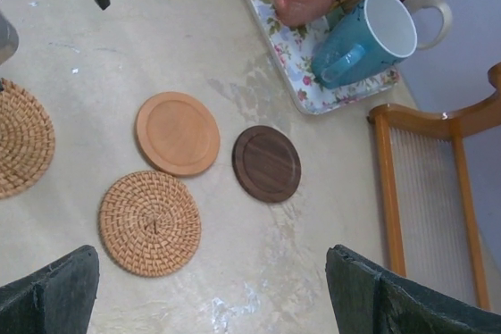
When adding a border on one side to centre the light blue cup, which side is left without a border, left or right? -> left
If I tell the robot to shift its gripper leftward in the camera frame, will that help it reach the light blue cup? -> no
